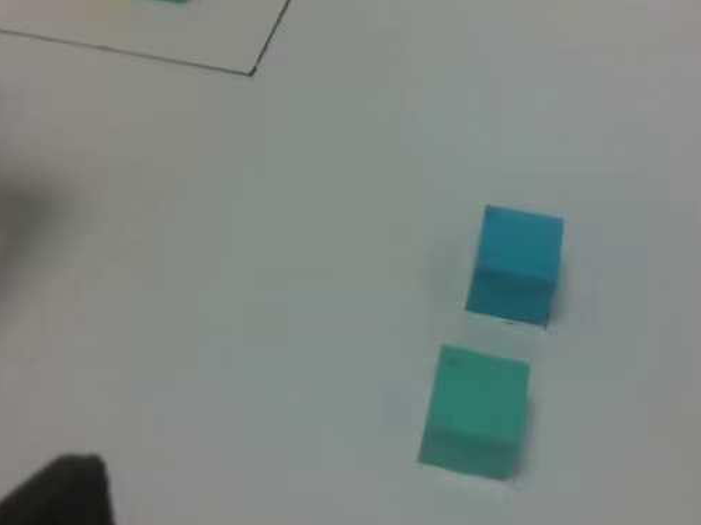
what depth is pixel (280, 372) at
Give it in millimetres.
393 millimetres
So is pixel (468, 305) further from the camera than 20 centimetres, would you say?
Yes
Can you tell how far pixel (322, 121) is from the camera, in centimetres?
50.2 centimetres
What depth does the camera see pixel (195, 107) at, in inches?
19.8 inches
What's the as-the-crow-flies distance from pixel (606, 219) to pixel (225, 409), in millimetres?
232 millimetres
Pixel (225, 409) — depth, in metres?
0.379 metres
